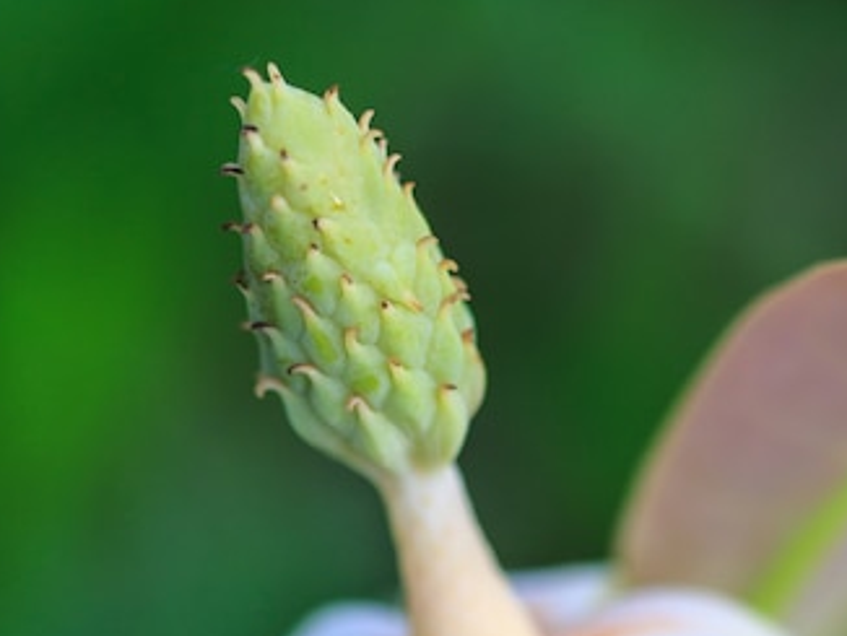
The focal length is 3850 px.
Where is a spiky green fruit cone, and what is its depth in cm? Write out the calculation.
Position in the image: (352, 286)
Opposite edges: (268, 73), (419, 468)
Size in the image = sqrt((419 - 268)^2 + (468 - 73)^2) = 423 px
True size ≈ 3.2 cm
Distance from the camera = focal length * true size / size in the image = 3850 * 3.2 / 423 = 29.1 cm
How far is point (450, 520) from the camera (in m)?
0.31
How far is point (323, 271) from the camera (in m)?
0.29
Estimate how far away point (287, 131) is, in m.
0.29
